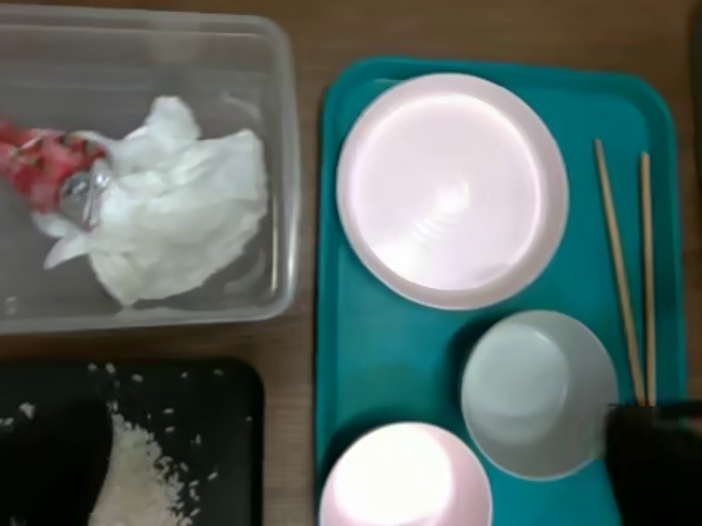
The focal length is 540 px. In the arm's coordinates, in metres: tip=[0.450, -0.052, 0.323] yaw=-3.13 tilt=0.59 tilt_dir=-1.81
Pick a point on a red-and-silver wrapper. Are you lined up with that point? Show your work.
Red-and-silver wrapper: pixel (19, 160)
Spot straight below the gripper: (289, 320)
Error right in the image: about -0.184 m
Error up in the image: about 0.108 m
Image right, in the arm's axes = (cos(yaw), sin(yaw)) = (cos(-3.13), sin(-3.13)) = (-1.000, -0.012)
Image up, in the arm's axes = (-sin(yaw), cos(yaw)) = (0.012, -1.000)
Move = error right * image right + error up * image up = -0.184 * (-1.000, -0.012) + 0.108 * (0.012, -1.000) = (0.185, -0.106) m
New position = tip + move = (0.450, -0.052) + (0.185, -0.106) = (0.635, -0.158) m
Length of the move = sqrt(0.185^2 + (-0.106)^2) = 0.213 m
Lined up (within 0.02 m)? 0.213 >= 0.02, so no
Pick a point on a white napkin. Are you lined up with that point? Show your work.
White napkin: pixel (168, 210)
Spot straight below the gripper: (289, 320)
Error right in the image: about -0.088 m
Error up in the image: about 0.079 m
Image right, in the arm's axes = (cos(yaw), sin(yaw)) = (cos(-3.13), sin(-3.13)) = (-1.000, -0.012)
Image up, in the arm's axes = (-sin(yaw), cos(yaw)) = (0.012, -1.000)
Move = error right * image right + error up * image up = -0.088 * (-1.000, -0.012) + 0.079 * (0.012, -1.000) = (0.089, -0.078) m
New position = tip + move = (0.450, -0.052) + (0.089, -0.078) = (0.539, -0.130) m
Length of the move = sqrt(0.089^2 + (-0.078)^2) = 0.118 m
Lined up (within 0.02 m)? 0.118 >= 0.02, so no
